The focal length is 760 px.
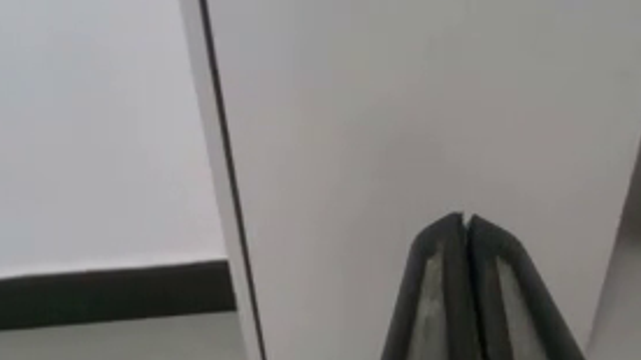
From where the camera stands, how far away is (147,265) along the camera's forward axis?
86.1 cm

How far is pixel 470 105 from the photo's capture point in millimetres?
438

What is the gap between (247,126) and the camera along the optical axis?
16.96 inches

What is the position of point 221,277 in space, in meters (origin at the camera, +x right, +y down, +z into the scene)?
(-0.109, 0.111, 0.867)

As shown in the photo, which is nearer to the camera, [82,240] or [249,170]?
[249,170]

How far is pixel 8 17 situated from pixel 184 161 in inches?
7.76

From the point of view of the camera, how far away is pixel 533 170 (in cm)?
47.0

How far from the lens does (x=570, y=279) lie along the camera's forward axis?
53.0cm

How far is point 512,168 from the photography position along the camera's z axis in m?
0.469

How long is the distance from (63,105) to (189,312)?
0.275 meters

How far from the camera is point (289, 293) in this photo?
20.02 inches

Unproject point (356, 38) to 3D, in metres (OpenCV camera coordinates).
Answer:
(0.020, -0.073, 0.408)

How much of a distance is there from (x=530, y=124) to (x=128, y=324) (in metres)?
0.596

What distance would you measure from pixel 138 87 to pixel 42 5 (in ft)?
0.332

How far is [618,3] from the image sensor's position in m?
0.410

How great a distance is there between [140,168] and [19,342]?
0.264m

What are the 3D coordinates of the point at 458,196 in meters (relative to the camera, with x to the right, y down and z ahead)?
(0.087, 0.010, 0.476)

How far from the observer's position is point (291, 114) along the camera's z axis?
43.1 cm

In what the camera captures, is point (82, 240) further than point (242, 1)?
Yes

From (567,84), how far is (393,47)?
107 mm
